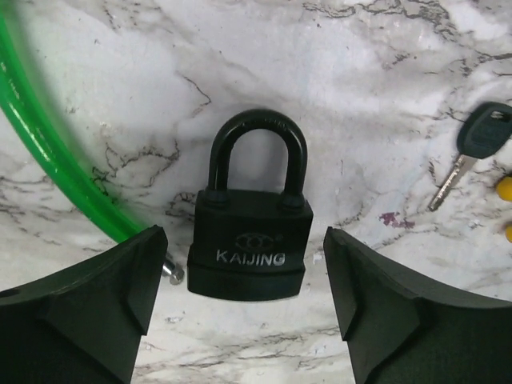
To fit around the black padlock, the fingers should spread 5.2 cm.
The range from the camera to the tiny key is 15.4 cm.
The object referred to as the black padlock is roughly 8.9 cm long.
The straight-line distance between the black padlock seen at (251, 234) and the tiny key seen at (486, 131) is 12.7 cm.
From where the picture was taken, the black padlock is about 13.6 cm away.
